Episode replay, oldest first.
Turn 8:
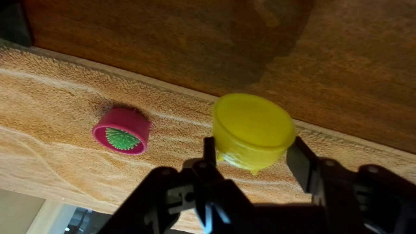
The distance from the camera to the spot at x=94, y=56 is 22cm.
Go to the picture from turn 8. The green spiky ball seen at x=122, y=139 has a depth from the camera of 27cm.
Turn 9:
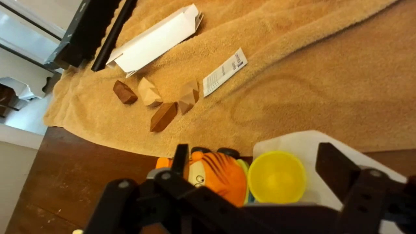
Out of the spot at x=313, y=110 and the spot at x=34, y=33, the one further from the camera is the spot at x=34, y=33.
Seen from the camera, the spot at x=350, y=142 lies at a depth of 25cm.
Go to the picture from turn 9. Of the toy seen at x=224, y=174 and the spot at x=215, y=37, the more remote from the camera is the spot at x=215, y=37.
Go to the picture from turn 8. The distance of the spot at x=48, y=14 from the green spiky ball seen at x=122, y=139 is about 13cm.
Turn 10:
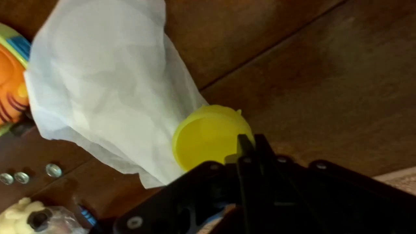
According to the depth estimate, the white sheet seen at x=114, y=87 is 17cm from the camera.
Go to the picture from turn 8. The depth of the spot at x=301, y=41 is 17cm.
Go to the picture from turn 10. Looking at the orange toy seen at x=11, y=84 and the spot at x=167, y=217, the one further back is the orange toy seen at x=11, y=84.
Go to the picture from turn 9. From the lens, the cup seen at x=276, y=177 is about 25cm away.
